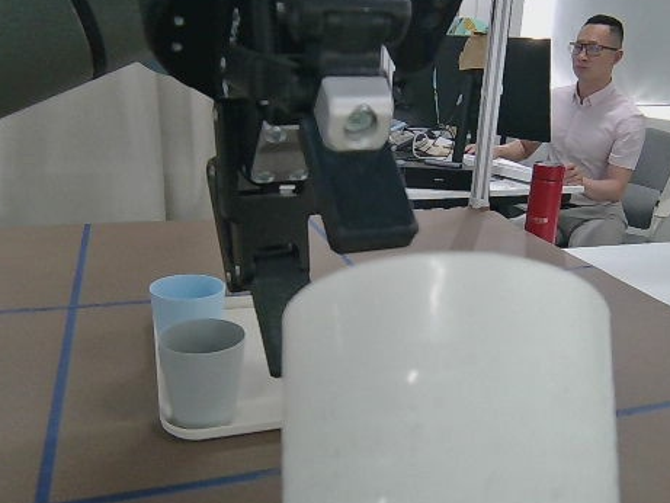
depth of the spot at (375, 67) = 21.3 cm
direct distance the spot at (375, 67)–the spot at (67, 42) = 18.8 cm
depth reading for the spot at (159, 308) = 71.1 cm
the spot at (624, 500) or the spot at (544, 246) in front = The spot at (624, 500)
